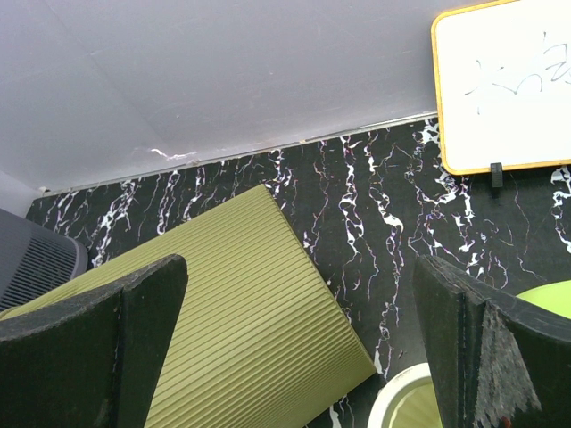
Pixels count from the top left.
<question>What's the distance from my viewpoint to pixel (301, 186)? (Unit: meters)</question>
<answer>0.621 meters</answer>
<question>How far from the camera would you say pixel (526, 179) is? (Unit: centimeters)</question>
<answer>47.6 centimeters</answer>
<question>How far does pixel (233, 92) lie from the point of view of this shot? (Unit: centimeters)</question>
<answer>63.0 centimeters</answer>
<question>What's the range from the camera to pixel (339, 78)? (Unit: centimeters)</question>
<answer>58.3 centimeters</answer>
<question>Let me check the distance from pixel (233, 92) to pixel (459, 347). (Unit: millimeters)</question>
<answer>593 millimeters</answer>
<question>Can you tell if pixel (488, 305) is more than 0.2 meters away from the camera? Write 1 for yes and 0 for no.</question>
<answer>0</answer>
